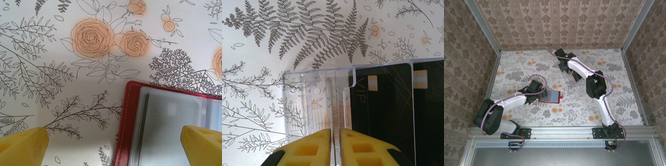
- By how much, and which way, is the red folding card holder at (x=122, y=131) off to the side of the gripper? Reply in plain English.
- Seen from the wrist camera, the red folding card holder at (x=122, y=131) is offset from the fingertips by 0.8 cm to the right.
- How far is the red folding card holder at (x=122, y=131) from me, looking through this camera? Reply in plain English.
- The range from the camera to the red folding card holder at (x=122, y=131) is 12.3 cm.
